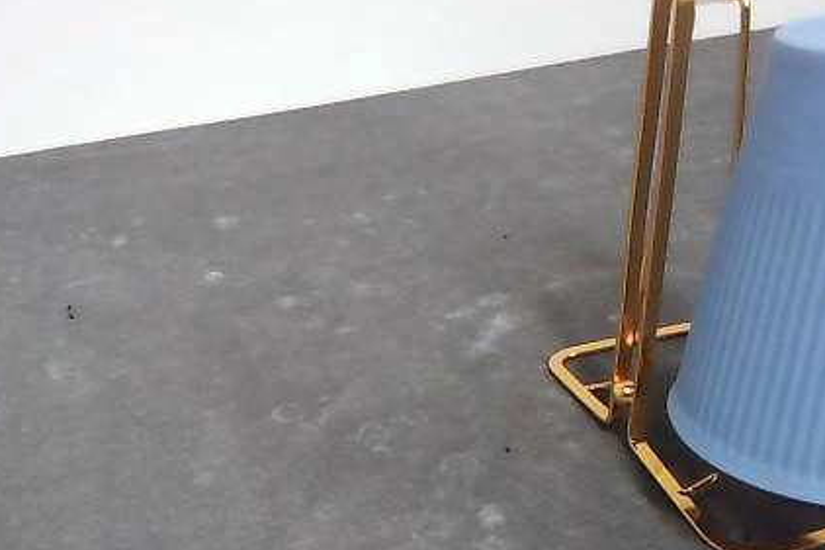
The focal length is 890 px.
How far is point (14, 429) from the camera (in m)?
0.371
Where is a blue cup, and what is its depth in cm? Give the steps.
Pixel: (792, 388)
Edges: (790, 24), (790, 496)
Apparent span = 496 - 24 = 472 px
Actual span ~ 11.8 cm
Distance from the camera = focal length * actual span / apparent span = 890 * 11.8 / 472 = 22.2 cm
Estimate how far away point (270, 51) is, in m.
0.671
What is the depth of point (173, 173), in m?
0.609
